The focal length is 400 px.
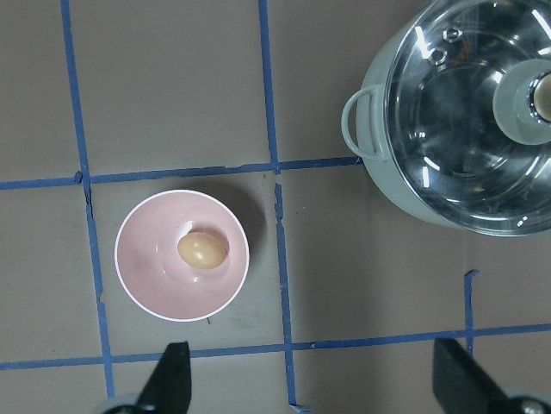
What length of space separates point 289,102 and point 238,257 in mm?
200

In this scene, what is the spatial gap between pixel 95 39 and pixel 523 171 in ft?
1.682

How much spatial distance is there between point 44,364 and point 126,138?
31.7cm

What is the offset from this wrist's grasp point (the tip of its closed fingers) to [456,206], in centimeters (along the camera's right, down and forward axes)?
(15.8, -5.9, 22.0)

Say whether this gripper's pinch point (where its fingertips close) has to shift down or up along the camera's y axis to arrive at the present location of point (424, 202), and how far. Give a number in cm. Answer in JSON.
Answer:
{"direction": "up", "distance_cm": 6.3}

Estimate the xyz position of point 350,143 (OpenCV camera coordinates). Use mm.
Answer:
(69, -62, 380)

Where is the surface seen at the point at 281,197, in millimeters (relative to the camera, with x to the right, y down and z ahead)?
(4, -14, 504)

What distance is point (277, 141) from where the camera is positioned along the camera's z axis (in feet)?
1.630

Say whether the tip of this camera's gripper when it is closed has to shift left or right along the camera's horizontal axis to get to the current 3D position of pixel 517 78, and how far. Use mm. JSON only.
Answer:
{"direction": "right", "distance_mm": 183}

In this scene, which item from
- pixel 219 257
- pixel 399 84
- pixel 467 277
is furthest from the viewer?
pixel 467 277

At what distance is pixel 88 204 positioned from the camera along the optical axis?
502 millimetres

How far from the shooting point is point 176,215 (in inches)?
19.37

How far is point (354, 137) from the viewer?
48.9 centimetres

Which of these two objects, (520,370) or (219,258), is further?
(520,370)

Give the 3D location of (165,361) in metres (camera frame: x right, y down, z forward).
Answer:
(-0.036, 0.050, 0.130)

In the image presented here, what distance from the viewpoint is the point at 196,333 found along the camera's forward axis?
522 millimetres

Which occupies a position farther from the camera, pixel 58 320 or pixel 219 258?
pixel 58 320

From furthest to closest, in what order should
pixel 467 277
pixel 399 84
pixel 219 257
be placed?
pixel 467 277 → pixel 219 257 → pixel 399 84

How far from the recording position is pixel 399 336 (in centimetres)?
52.4

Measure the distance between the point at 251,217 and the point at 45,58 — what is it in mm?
317

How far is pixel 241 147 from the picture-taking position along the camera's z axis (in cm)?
49.7

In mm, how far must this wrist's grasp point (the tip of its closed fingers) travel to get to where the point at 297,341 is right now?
382

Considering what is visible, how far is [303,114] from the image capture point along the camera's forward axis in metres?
0.493

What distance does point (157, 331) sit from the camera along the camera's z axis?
52.1 centimetres

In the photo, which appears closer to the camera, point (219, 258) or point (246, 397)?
point (219, 258)

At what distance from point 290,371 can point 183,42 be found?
0.437 meters

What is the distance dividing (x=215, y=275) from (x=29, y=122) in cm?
29.7
